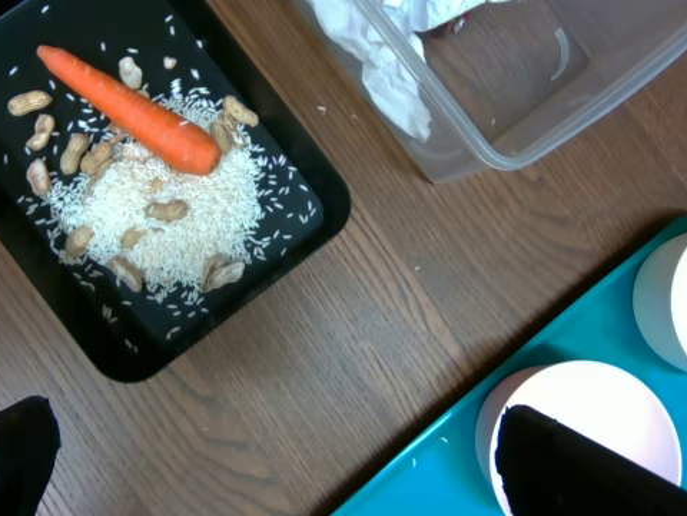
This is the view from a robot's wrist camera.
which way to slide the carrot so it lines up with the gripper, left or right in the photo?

right

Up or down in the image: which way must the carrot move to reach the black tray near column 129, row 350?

down

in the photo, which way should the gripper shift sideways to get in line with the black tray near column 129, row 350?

left

